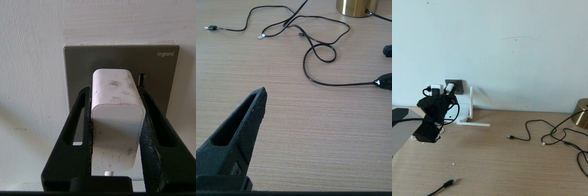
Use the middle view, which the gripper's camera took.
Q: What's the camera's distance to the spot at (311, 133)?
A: About 29.1 centimetres.
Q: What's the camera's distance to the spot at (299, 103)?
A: About 32.8 centimetres.
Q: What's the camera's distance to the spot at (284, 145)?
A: About 28.5 centimetres.
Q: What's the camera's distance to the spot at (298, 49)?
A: About 42.0 centimetres.
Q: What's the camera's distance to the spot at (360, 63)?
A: About 37.0 centimetres.
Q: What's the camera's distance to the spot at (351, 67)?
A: About 36.5 centimetres.
